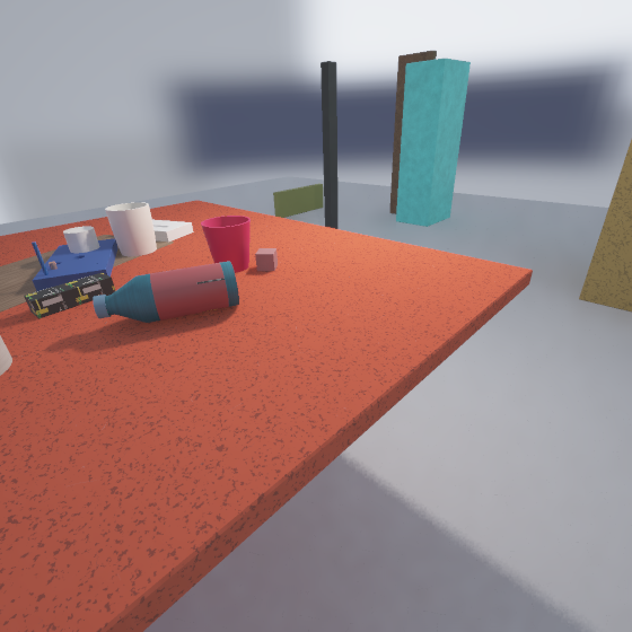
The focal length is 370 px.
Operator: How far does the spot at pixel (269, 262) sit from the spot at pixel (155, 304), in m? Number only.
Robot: 0.23
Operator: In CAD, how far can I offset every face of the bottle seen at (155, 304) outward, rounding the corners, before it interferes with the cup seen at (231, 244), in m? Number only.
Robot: 0.09
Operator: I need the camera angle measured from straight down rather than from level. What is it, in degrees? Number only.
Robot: 62
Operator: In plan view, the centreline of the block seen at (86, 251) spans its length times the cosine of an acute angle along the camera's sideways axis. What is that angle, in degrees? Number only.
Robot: 68
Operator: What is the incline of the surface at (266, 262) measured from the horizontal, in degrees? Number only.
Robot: 90
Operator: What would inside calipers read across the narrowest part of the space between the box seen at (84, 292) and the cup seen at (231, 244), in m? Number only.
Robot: 0.16
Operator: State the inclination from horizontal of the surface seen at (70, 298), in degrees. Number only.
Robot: 90
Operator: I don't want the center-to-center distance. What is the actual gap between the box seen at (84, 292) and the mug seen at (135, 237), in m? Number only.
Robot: 0.16
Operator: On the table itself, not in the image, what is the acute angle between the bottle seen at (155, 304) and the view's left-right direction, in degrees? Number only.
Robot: 22
